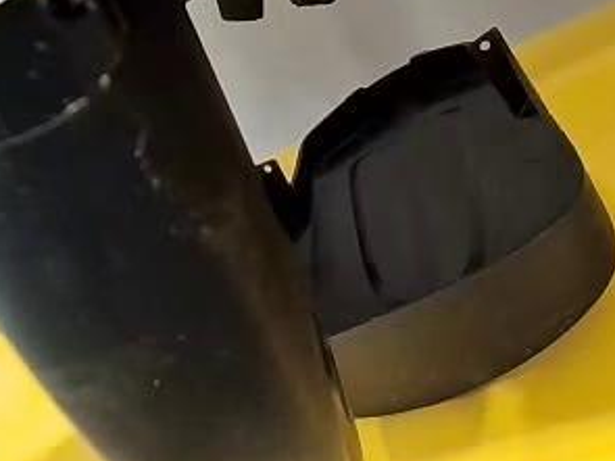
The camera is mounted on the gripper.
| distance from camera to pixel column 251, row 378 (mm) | 80 |
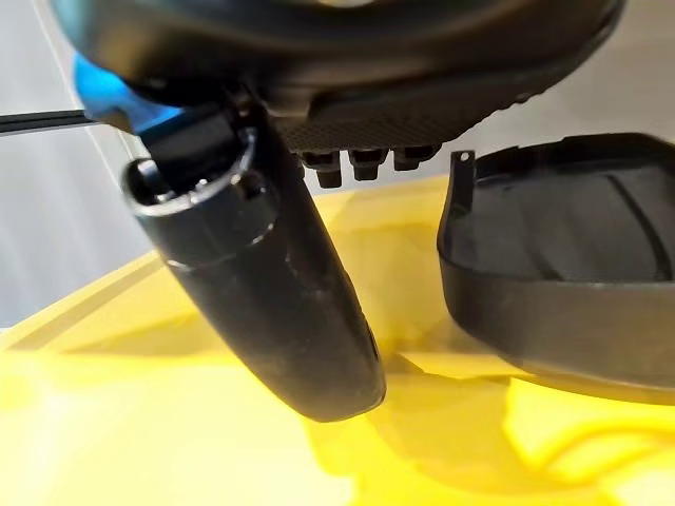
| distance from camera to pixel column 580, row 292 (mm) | 106 |
